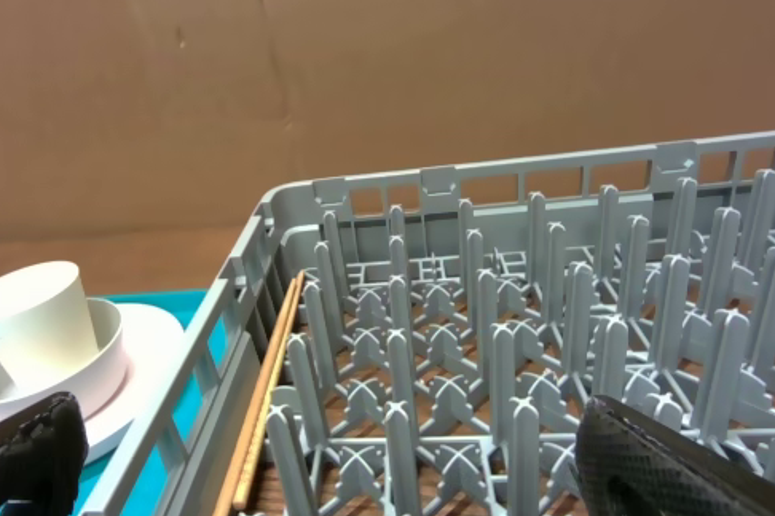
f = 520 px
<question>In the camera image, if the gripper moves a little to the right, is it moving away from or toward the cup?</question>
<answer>away from</answer>
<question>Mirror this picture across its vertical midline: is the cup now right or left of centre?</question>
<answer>right</answer>
